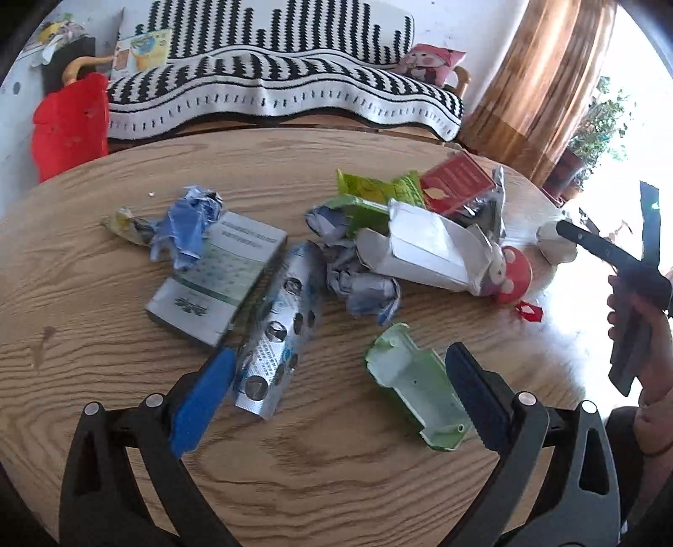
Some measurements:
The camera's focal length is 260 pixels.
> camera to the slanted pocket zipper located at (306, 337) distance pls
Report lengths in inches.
This image doesn't seem to have a slanted pocket zipper in it.
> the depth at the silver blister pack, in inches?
About 5.0 in
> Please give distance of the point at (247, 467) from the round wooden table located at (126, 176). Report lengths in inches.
About 12.3 in
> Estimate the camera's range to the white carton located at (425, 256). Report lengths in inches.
About 5.6 in
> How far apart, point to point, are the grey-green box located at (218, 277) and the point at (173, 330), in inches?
About 1.8 in
